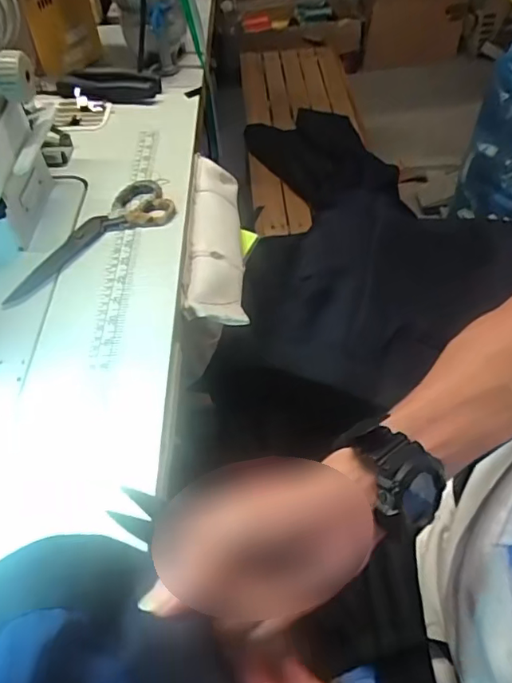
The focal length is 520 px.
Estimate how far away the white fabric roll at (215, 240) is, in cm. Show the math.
Edges: (203, 157), (217, 323)
True size ≈ 17.8 cm
Size in the image = √((217 - 203)² + (323 - 157)²) = 167 px
Depth = focal length × true size / size in the image = 520 × 17.8 / 167 = 55.4 cm
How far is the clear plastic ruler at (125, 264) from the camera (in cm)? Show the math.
Edges: (151, 130), (99, 369)
True size ≈ 24.9 cm
Size in the image = √((151 - 99)² + (369 - 130)²) = 245 px
Depth = focal length × true size / size in the image = 520 × 24.9 / 245 = 52.8 cm
